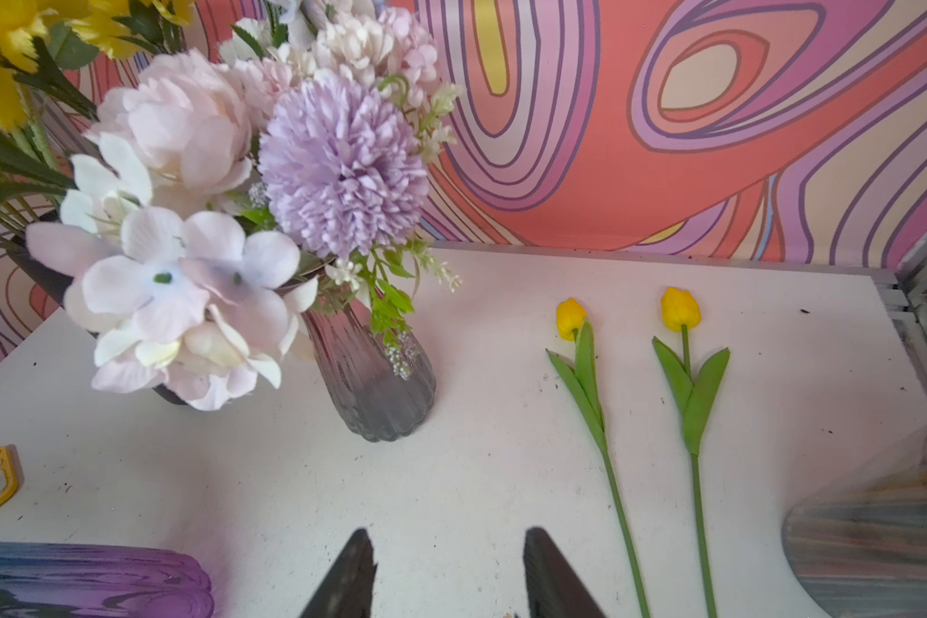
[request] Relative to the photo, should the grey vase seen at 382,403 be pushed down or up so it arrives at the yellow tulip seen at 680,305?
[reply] up
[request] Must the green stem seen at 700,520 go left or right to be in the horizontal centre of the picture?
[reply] left
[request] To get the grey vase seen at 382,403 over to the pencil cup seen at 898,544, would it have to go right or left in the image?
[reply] right
